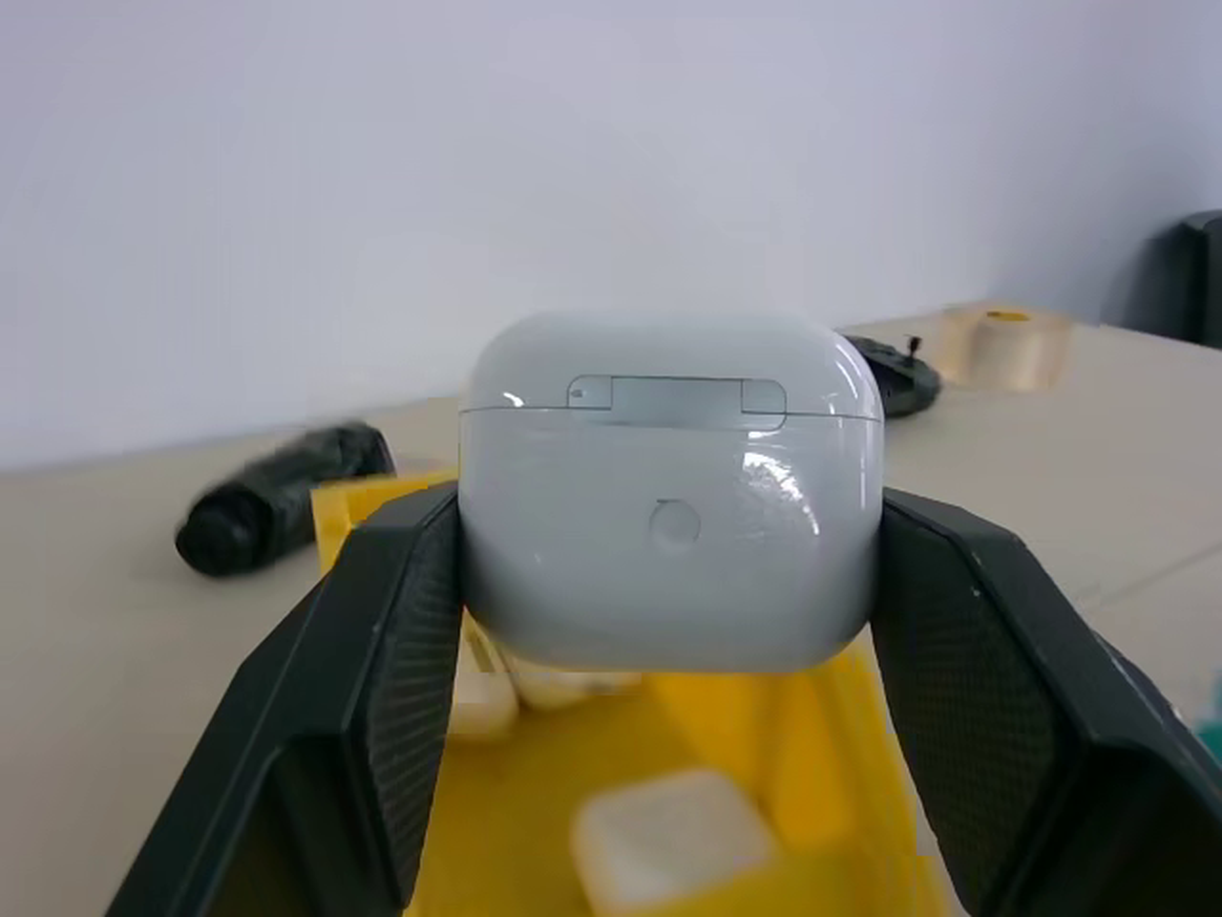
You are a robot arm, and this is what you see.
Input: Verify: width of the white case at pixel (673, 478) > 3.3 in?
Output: No
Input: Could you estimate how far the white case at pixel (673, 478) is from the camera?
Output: Around 8.8 cm
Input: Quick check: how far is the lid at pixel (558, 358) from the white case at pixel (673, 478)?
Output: Around 2.0 cm
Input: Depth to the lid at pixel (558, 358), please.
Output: Around 9.0 cm
